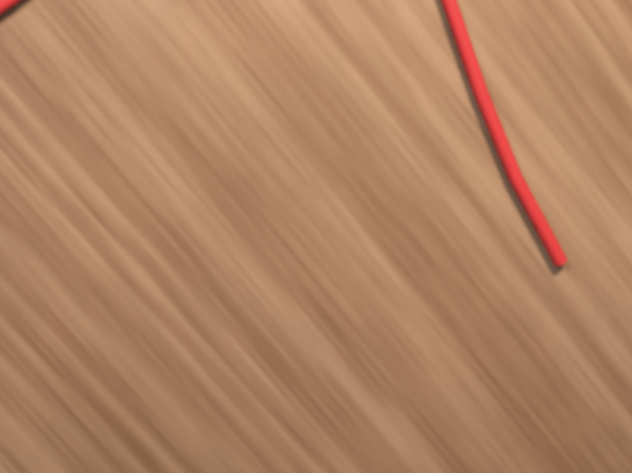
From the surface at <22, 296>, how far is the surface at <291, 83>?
12.5 cm
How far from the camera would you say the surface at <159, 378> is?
38.8 cm
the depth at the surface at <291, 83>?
36.4 cm
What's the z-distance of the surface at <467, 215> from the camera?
37.8 cm
